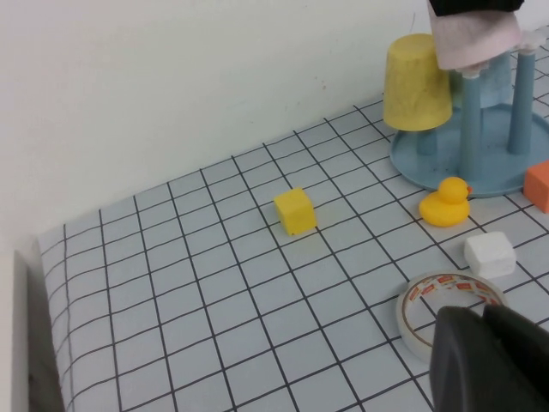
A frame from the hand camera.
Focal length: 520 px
<question>Which is the closer of the two, point x=528, y=271 or point x=262, y=138?</question>
<answer>point x=528, y=271</answer>
<question>Check if point x=219, y=24 is closer to camera than the tape roll at x=407, y=323. (yes/no)</question>
<answer>no</answer>
<question>What's the depth to point x=396, y=253?</question>
<answer>527 millimetres</answer>
<question>Depth-wise, point x=372, y=322 or point x=355, y=225: which comes first?</question>
<answer>point x=372, y=322</answer>
<question>Tell me the distance between the camera and point x=482, y=236.</question>
<answer>483 millimetres</answer>
<question>Work out how far point x=528, y=271 is from the tape roll at x=407, y=323.</question>
<answer>126 millimetres</answer>
<question>Calculate the distance from point x=355, y=225 to point x=262, y=138.</question>
<answer>228 millimetres</answer>
